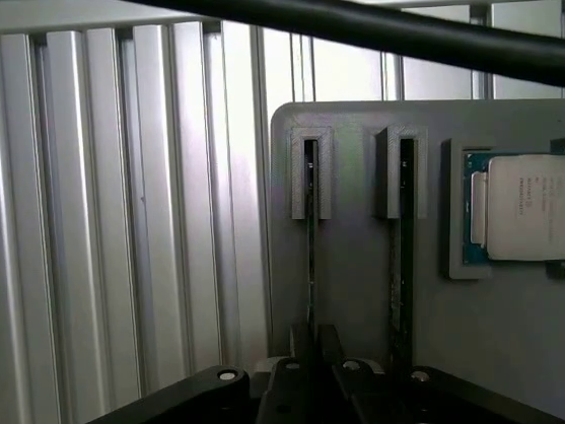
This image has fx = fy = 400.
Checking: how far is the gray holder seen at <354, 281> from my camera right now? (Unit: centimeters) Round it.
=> That's 18cm.
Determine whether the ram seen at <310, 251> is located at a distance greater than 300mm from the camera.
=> No
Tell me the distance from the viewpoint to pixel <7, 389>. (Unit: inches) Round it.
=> Approximately 7in.
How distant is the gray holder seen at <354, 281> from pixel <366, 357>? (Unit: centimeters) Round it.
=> 3cm or so.
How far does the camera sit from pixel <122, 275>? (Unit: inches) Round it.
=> Estimated at 7in.
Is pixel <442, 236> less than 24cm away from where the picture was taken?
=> Yes
